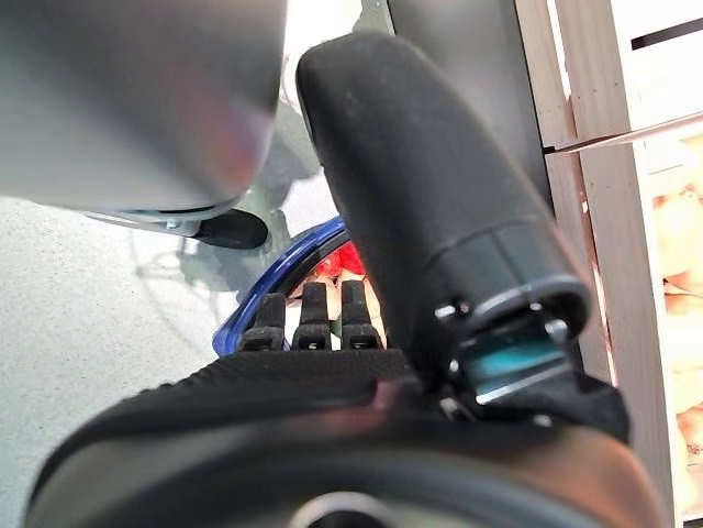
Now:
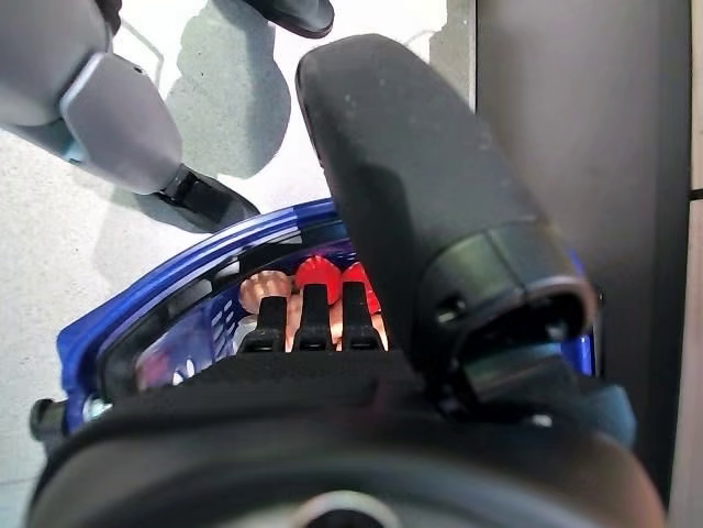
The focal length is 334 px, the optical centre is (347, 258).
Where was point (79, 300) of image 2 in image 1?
[149, 329]
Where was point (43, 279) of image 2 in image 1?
[116, 322]
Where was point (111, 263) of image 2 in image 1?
[162, 294]
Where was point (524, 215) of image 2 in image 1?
on the gripper
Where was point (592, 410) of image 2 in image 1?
on the gripper
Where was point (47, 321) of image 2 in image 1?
[130, 351]
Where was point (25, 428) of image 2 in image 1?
hidden
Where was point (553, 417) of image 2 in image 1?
on the gripper
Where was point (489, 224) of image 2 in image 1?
on the gripper
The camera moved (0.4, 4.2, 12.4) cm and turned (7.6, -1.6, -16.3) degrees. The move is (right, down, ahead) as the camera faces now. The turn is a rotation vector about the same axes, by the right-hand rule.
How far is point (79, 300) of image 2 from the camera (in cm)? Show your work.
Match in image 1: (149, 329)
Lens distortion: small
With the camera's turn undone = (149, 329) rotated by (-7.6, 1.6, 16.3) degrees = (138, 316)
Shift in x = 138 − 79 = 59 px
Pixels from centre = 138 − 347 = -209 px
Depth = (focal length × move right − pixels from centre × move ahead) ÷ shift = (334 × 0.4 − (-209) × 12.4) ÷ 59 = (133.6 − (-2591.6)) ÷ 59 = 2725.2 ÷ 59 = 46.2 cm
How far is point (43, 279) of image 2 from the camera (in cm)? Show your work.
Match in image 1: (116, 322)
Lens distortion: small
With the camera's turn undone = (116, 322) rotated by (-7.6, 1.6, 16.3) degrees = (110, 300)
Shift in x = 110 − 43 = 67 px
Pixels from centre = 110 − 347 = -237 px
Depth = (focal length × move right − pixels from centre × move ahead) ÷ shift = (334 × 0.4 − (-237) × 12.4) ÷ 67 = (133.6 − (-2938.8)) ÷ 67 = 3072.4 ÷ 67 = 45.9 cm
